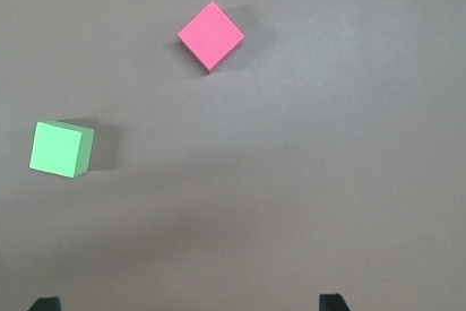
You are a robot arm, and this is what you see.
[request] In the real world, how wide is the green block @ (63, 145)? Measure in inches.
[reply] about 2.8 in
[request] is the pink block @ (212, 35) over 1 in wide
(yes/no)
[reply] yes
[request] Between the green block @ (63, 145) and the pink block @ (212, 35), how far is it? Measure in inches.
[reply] about 9.1 in
